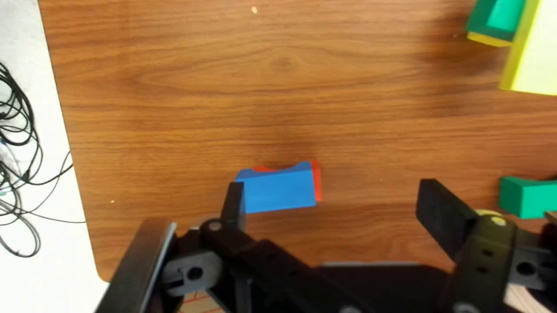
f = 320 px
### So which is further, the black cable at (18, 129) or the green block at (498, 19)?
the black cable

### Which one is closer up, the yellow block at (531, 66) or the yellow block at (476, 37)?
the yellow block at (531, 66)

